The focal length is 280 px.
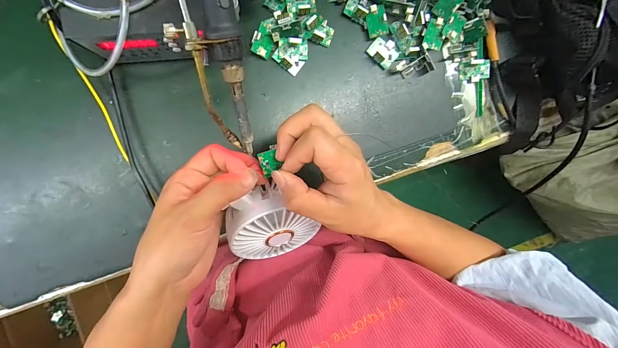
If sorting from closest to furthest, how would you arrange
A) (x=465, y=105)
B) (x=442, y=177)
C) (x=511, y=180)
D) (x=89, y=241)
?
(x=89, y=241) < (x=465, y=105) < (x=511, y=180) < (x=442, y=177)

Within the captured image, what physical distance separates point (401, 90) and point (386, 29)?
6.7cm

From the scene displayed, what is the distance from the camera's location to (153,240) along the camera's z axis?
195 millimetres

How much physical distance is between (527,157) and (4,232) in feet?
3.455

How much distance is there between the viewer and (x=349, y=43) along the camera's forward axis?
1.008 ft

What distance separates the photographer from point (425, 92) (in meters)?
0.322

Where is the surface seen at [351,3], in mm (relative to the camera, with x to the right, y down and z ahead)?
(45, -181, 297)

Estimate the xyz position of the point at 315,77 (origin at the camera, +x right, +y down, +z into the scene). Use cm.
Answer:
(0.7, -10.6, 31.0)

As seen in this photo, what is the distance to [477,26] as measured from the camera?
0.967 feet

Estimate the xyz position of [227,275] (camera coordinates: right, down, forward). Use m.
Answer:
(-0.097, 0.120, 0.340)

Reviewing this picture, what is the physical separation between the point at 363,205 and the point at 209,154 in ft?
0.418

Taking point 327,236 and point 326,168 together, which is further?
point 327,236

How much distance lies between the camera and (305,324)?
0.225 metres

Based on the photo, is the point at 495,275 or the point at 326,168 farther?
the point at 495,275

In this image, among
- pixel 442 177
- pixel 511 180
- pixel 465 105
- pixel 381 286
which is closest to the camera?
pixel 381 286

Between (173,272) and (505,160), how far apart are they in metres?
0.949

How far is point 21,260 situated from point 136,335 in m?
0.186

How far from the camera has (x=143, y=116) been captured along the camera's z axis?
292mm

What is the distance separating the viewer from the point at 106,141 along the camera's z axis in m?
0.288

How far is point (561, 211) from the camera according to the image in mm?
920

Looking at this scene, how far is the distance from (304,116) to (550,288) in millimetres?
257

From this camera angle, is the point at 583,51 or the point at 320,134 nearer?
the point at 320,134

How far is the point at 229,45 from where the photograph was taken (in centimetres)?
16.3
